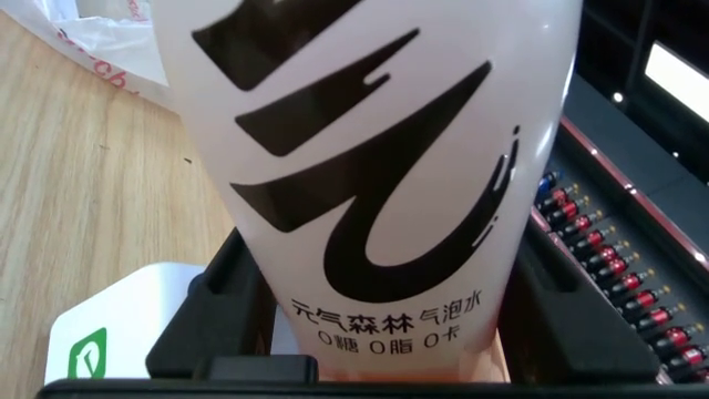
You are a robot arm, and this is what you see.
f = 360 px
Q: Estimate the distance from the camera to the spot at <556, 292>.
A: 7.6 centimetres
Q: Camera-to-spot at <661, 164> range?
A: 236.7 centimetres
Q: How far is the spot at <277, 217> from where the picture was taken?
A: 6.3 centimetres
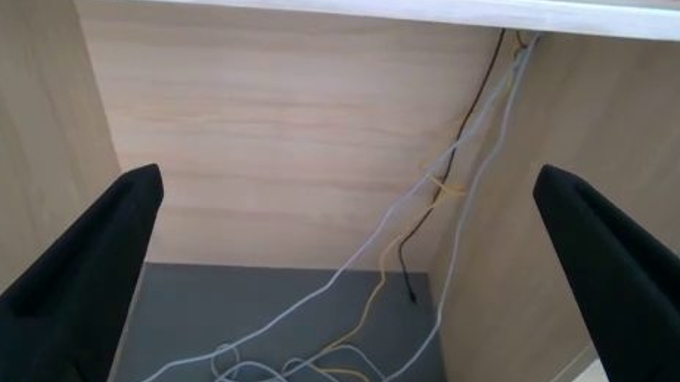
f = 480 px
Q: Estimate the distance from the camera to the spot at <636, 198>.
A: 53.8 centimetres
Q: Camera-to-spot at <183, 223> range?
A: 102.7 centimetres
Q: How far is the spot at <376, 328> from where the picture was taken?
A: 109.5 centimetres
